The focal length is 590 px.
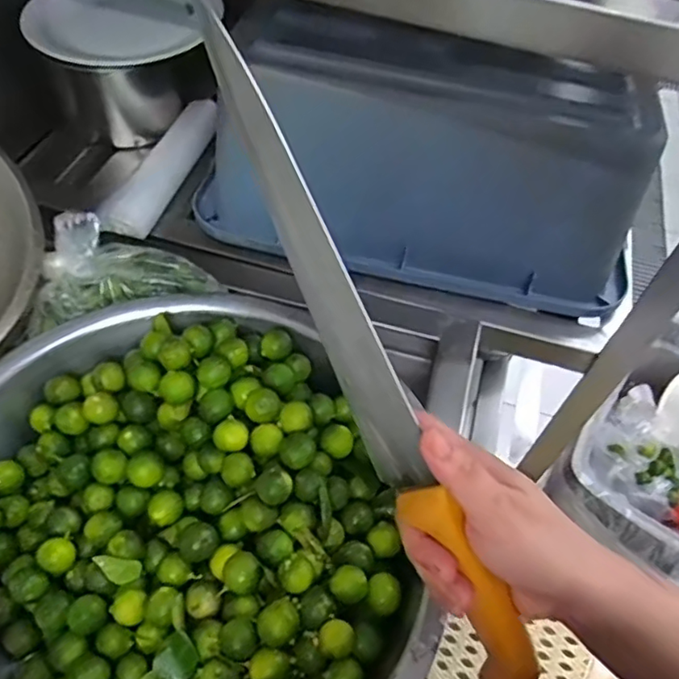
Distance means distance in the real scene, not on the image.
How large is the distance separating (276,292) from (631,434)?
58.9 centimetres

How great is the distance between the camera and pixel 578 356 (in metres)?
0.640

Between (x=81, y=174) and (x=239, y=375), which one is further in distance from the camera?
(x=81, y=174)

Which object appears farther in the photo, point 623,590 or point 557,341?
point 557,341

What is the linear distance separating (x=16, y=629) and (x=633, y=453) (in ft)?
2.665

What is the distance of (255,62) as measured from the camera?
56.7 cm

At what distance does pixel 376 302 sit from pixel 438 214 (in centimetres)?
11.2

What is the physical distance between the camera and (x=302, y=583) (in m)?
0.384

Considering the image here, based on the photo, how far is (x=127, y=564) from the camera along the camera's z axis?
409mm

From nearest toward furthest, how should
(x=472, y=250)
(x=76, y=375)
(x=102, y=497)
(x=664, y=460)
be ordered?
1. (x=102, y=497)
2. (x=76, y=375)
3. (x=472, y=250)
4. (x=664, y=460)

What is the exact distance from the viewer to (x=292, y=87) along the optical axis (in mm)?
569

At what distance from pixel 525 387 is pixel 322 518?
0.621 m

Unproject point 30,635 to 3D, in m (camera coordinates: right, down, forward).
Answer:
(-0.211, 0.203, 0.410)

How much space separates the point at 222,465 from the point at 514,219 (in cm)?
37.5

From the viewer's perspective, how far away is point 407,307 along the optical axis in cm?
63.0

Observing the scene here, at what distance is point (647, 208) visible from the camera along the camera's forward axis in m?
1.964

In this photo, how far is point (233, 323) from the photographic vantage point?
0.495 metres

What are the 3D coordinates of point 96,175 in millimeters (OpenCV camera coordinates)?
(-298, -202, 748)

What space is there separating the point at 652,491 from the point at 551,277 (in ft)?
1.472

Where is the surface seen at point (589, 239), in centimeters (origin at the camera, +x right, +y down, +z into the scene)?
(26.1, -10.4, 61.3)

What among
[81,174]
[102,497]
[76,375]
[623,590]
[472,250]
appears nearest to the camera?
[623,590]

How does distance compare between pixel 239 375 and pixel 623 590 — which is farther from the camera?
pixel 239 375

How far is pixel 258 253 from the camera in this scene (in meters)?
0.667
